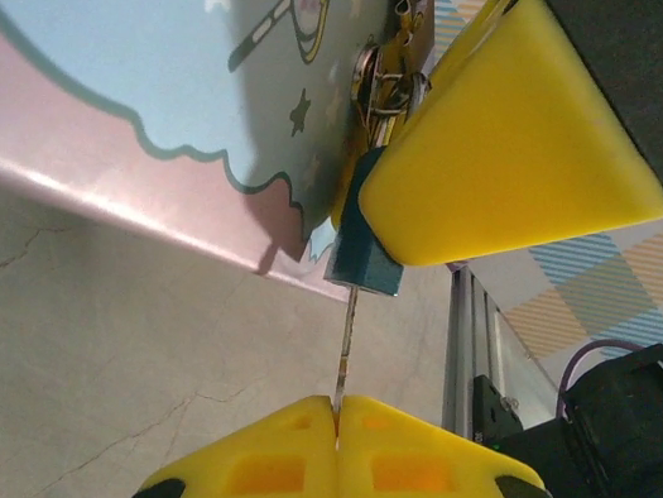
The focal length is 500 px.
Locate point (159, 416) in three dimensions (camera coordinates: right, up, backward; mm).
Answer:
(-63, -62, -184)

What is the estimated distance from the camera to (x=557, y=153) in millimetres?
66

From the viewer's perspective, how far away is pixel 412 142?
0.077m

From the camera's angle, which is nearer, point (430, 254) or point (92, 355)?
point (430, 254)

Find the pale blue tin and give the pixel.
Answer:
(126, 46)

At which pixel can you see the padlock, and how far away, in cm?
(360, 262), 8.8 cm

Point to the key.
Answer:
[345,354]

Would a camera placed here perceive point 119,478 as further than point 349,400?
Yes

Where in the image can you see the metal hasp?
(384, 77)

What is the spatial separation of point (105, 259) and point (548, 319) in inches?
23.67

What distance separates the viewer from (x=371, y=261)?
8.7cm

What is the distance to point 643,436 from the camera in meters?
0.294

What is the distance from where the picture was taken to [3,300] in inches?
6.29

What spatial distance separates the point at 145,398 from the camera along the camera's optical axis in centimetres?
18.3

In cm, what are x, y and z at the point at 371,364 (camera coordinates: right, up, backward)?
(2.7, -7.5, -32.6)

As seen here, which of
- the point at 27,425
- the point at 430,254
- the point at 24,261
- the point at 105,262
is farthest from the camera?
the point at 105,262

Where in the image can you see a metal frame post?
(461, 336)

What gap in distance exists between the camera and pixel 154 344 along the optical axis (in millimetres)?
198

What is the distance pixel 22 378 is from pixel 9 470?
0.088ft

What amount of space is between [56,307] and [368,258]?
0.444 feet

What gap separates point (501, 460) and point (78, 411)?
0.468 ft

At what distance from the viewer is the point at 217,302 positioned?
0.240 meters
